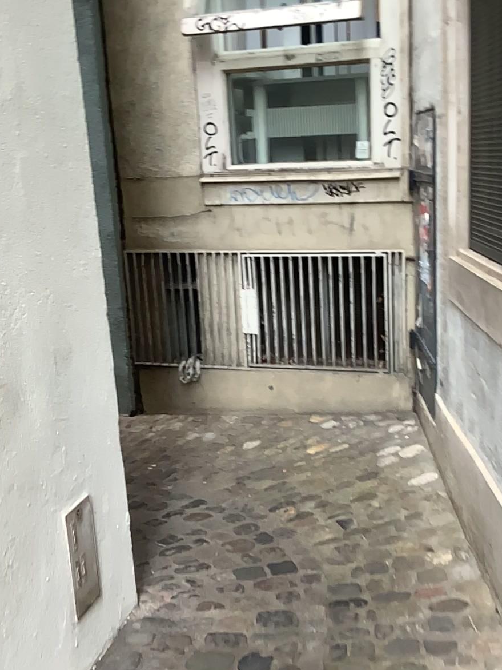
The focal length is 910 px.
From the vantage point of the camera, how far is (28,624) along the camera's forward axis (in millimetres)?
2136

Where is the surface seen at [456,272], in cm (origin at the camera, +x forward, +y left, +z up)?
(316, -72, 22)

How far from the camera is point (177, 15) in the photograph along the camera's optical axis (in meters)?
4.41

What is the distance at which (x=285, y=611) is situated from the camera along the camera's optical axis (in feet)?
8.95

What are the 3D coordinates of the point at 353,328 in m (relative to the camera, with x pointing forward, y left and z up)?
(4.54, -0.51, 0.03)

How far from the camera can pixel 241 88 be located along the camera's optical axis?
188 inches

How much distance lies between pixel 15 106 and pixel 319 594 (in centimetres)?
167

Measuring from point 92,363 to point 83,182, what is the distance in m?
0.49

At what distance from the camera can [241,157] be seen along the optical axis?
4837 millimetres

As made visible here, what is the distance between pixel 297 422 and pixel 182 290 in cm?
98

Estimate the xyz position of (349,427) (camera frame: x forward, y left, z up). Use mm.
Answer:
(4320, -469, -441)

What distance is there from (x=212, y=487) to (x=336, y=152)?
6.36 feet

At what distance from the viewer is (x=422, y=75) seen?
156 inches

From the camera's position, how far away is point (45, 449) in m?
2.25

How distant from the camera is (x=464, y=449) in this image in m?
3.04

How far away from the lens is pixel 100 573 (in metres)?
2.57
